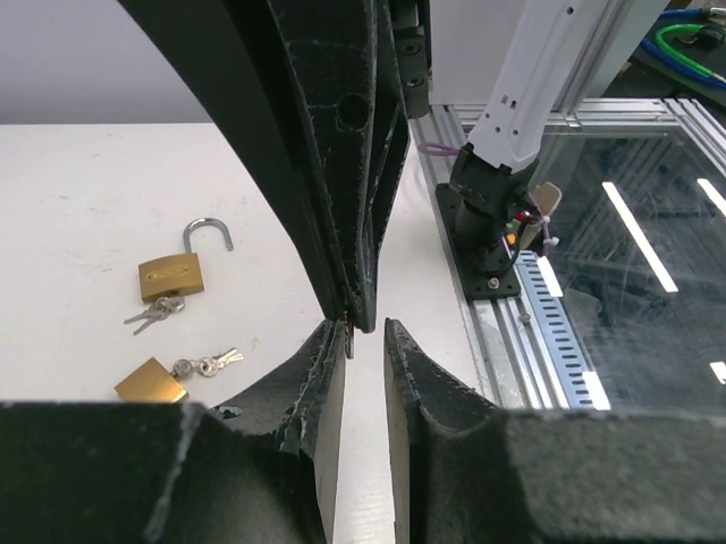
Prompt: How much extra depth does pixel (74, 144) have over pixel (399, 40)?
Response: approx. 52.5 centimeters

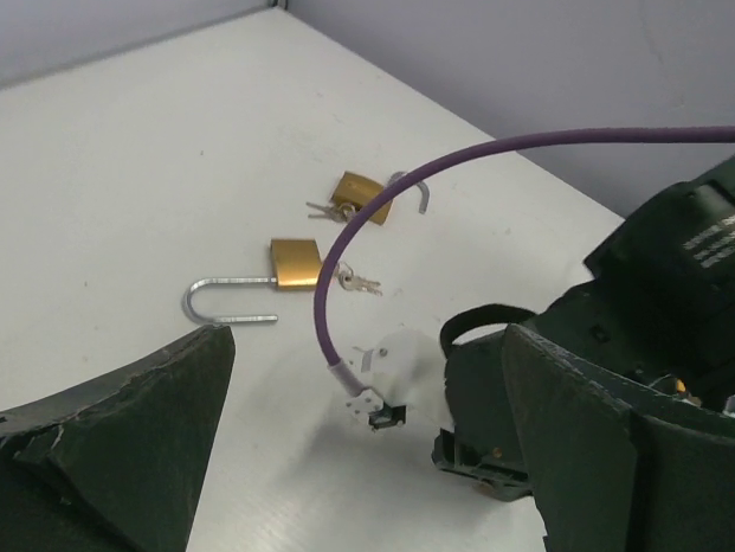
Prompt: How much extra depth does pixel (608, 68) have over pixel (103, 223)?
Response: approx. 24.2 centimeters

